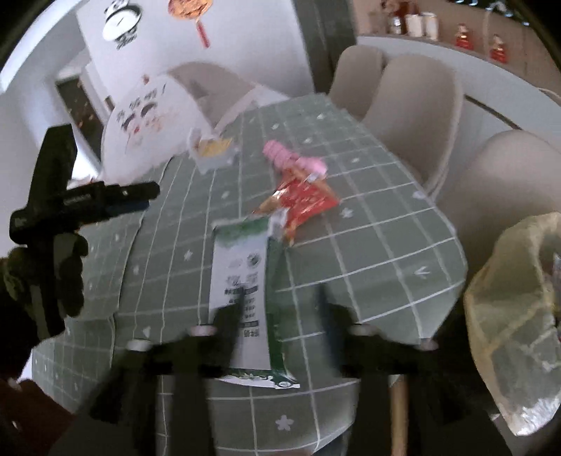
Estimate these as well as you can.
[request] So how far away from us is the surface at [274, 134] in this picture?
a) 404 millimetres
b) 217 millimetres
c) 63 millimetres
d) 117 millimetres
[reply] a
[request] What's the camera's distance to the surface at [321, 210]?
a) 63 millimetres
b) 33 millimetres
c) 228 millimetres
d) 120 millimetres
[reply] c
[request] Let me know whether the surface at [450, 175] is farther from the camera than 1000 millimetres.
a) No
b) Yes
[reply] a
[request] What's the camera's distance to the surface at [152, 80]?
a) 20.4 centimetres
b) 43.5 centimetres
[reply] b
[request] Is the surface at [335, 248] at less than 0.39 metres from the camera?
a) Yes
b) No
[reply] a
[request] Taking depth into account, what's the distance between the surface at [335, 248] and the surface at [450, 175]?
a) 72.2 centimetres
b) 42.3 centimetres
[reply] a
